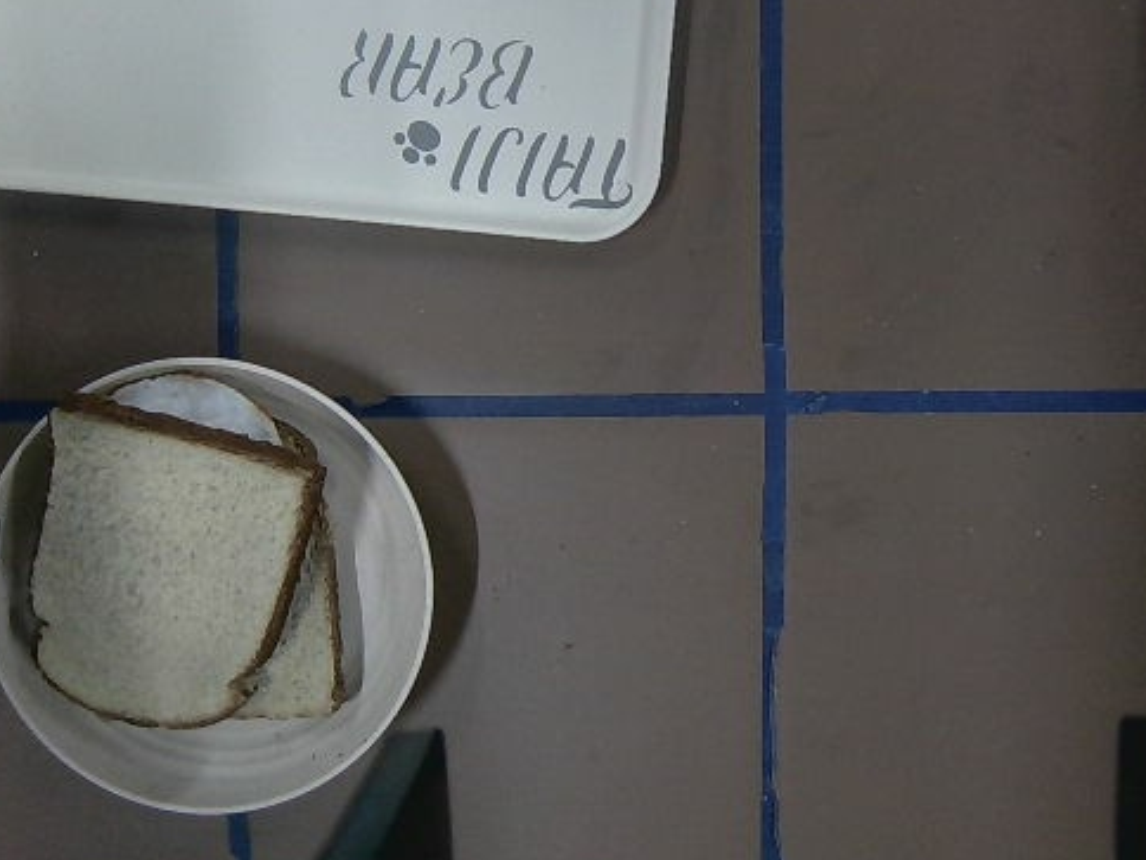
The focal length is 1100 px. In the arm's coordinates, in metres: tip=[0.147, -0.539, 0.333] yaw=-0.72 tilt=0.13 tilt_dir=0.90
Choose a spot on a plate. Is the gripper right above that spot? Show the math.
Plate: at (384, 567)
Where the gripper would land: (729, 494)
Error right in the picture ≈ -0.153 m
Error up in the picture ≈ -0.029 m
Picture right, in the arm's axes = (cos(yaw), sin(yaw)) = (cos(-0.72), sin(-0.72)) = (0.752, -0.659)
Picture up, in the arm's axes = (-sin(yaw), cos(yaw)) = (0.659, 0.752)
Move = error right * picture right + error up * picture up = -0.153 * (0.752, -0.659) + (-0.029) * (0.659, 0.752) = (-0.134, 0.079) m
New position = tip + move = (0.147, -0.539) + (-0.134, 0.079) = (0.013, -0.460) m
Length of the move = sqrt((-0.134)^2 + 0.079^2) = 0.156 m
Lined up (within 0.02 m)? 0.156 >= 0.02, so no
